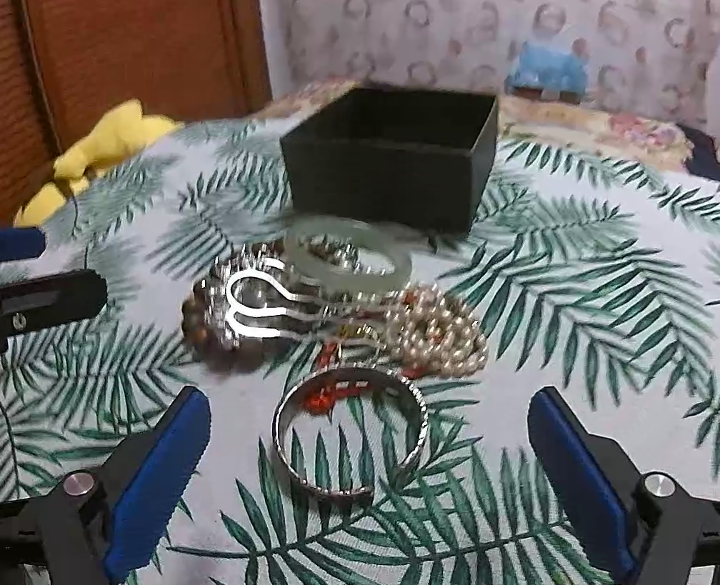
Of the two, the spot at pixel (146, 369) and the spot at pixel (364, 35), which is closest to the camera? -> the spot at pixel (146, 369)
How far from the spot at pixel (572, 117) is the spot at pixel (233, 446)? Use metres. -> 1.394 m
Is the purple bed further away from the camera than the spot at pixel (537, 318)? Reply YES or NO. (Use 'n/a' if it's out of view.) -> n/a
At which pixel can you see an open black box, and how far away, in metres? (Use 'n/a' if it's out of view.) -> (393, 156), 0.251 m
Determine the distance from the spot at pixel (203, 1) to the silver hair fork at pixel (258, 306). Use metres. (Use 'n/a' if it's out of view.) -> 1.321 m
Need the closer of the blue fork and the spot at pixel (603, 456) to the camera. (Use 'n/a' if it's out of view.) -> n/a
